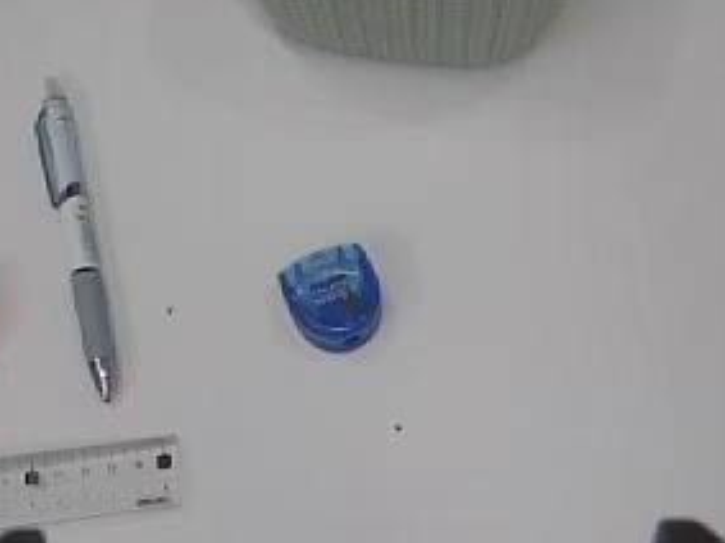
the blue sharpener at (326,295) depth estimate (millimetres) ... 485
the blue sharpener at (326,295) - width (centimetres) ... 3.7
